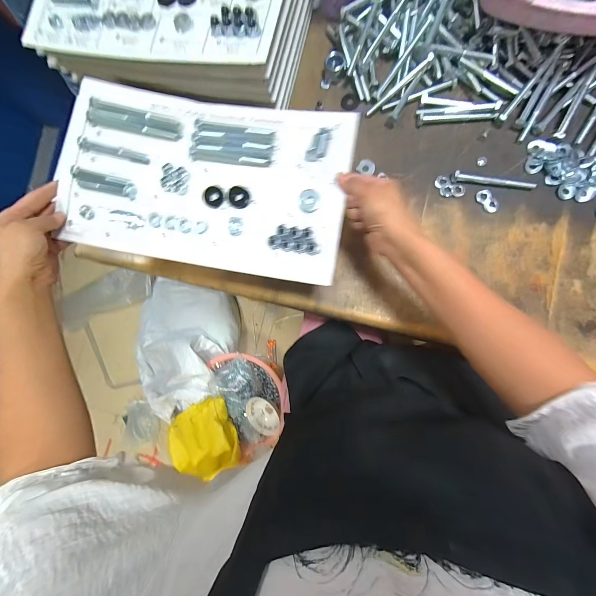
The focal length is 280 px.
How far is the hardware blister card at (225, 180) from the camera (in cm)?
37.0
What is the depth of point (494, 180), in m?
0.405
